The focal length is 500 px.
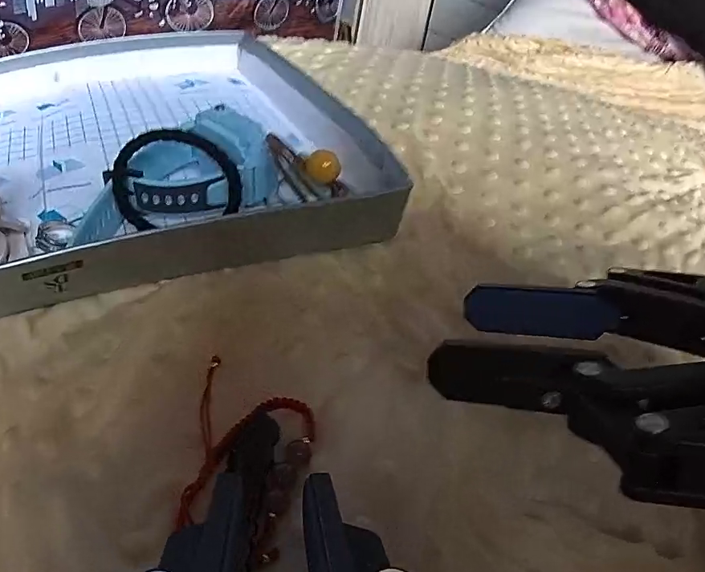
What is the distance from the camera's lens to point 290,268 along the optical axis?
219 millimetres

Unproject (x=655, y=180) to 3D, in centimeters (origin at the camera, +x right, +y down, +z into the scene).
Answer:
(25.0, -9.5, 34.5)

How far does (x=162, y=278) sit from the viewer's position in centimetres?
19.3

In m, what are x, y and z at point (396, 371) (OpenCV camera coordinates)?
(0.017, 0.032, 0.182)

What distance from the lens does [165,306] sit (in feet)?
0.610

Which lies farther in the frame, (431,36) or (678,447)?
(431,36)

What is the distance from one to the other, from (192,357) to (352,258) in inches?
3.67

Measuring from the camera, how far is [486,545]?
0.430 ft

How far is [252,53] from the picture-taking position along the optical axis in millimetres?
360

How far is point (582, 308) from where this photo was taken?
170 mm

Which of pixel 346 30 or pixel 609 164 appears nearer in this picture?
pixel 609 164

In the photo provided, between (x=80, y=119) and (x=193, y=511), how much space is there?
10.59 inches

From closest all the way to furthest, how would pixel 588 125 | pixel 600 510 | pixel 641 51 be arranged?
pixel 600 510 → pixel 588 125 → pixel 641 51

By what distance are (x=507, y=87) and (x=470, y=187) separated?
0.556 feet

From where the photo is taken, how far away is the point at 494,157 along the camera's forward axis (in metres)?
0.323

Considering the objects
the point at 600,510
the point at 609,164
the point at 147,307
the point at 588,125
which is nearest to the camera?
the point at 600,510

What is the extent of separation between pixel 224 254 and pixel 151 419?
8.0 cm

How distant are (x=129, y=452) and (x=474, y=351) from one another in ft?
0.354

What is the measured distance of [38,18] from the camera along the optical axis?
67.6 cm

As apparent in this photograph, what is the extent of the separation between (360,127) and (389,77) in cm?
14.3

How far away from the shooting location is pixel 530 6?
76.8 centimetres

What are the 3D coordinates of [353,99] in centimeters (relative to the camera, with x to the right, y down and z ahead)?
(0.5, -14.0, 35.3)

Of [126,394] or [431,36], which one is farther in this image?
[431,36]
